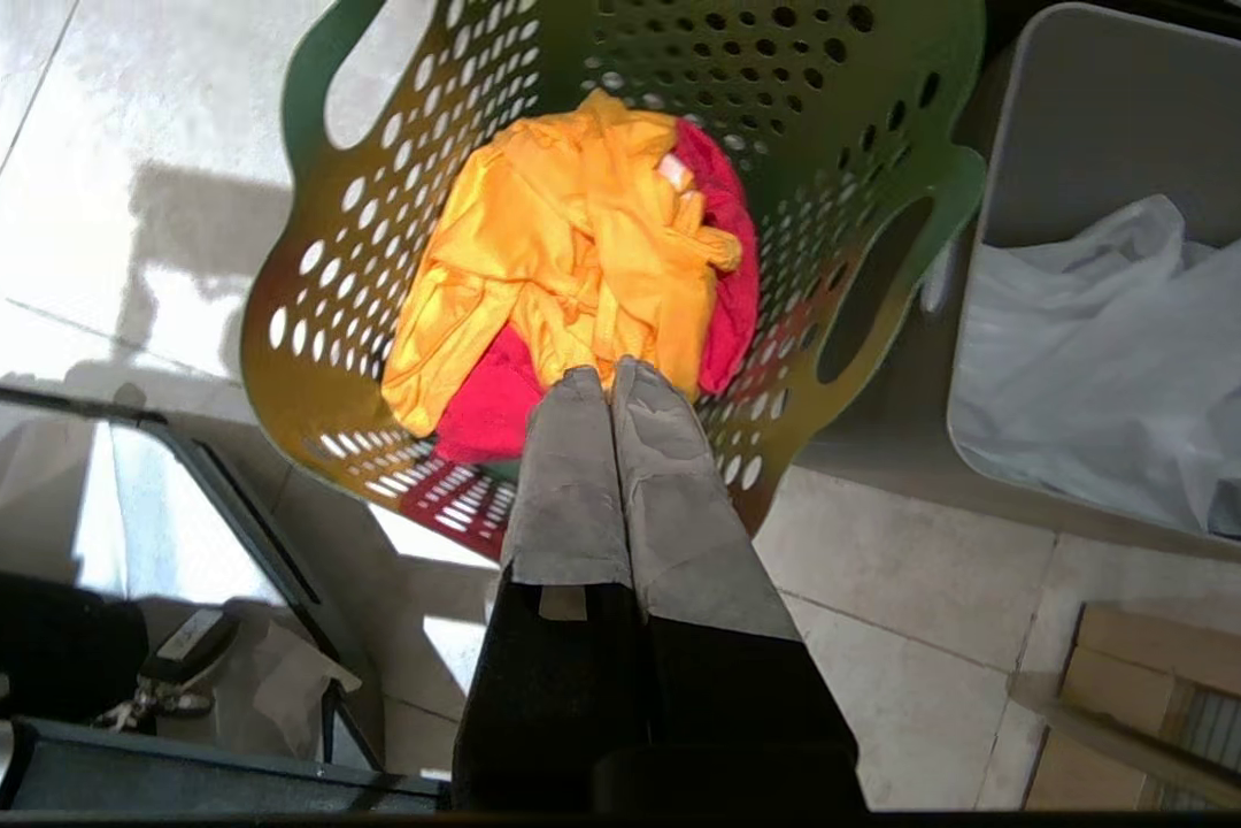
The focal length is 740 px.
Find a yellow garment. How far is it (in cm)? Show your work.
Location: (556, 253)
Opposite edges: (432, 238), (707, 326)
Size in the image = √((707 − 432)² + (326 − 238)²) = 289 px
True size ≈ 21.5 cm
Distance = focal length × true size / size in the image = 740 × 21.5 / 289 = 55.1 cm
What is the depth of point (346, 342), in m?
0.497
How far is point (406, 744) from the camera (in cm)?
64.6
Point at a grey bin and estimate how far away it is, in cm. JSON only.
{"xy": [1105, 125], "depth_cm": 44.1}
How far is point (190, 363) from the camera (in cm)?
67.2
